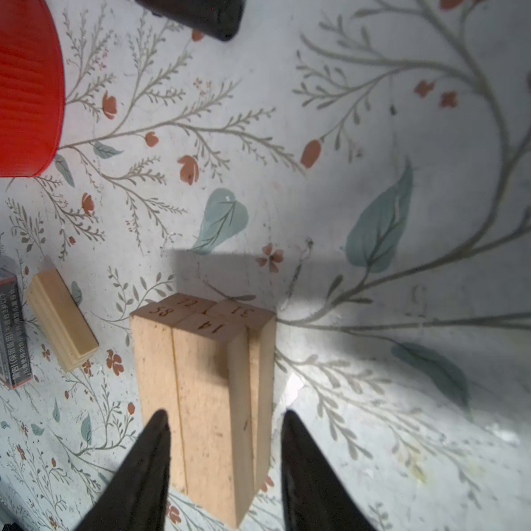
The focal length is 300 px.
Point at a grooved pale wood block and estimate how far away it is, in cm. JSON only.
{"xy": [65, 326], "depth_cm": 19.2}
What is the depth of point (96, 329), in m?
0.196
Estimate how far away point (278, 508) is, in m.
0.142
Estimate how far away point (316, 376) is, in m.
0.117
